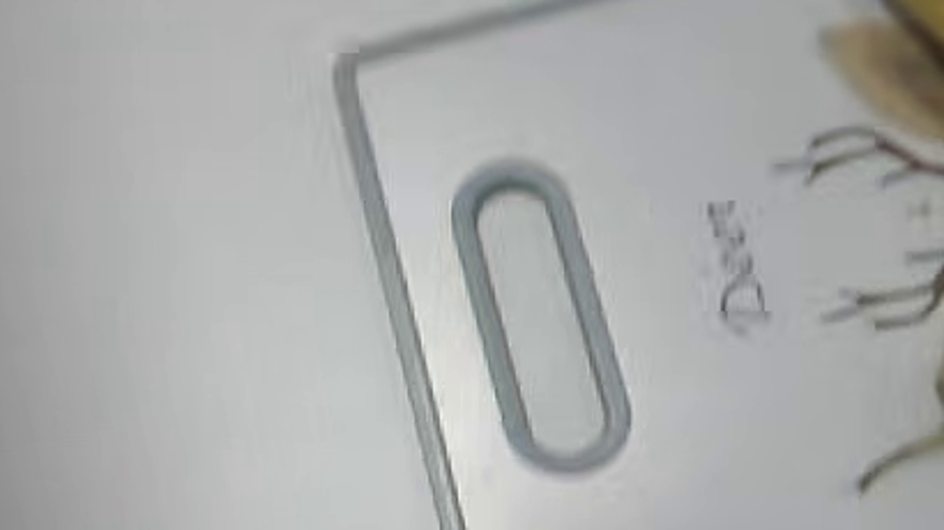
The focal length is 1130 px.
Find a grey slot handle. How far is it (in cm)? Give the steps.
Location: (509, 176)
Endpoints: (499, 164), (581, 472)
Size in pixels = sqrt((581 - 499)^2 + (472 - 164)^2) = 319 px
Real size: about 10.5 cm
Depth = focal length * real size / size in pixels = 1130 * 10.5 / 319 = 37.2 cm
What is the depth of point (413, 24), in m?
0.391
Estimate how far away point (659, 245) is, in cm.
36.2
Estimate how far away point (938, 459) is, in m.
0.339
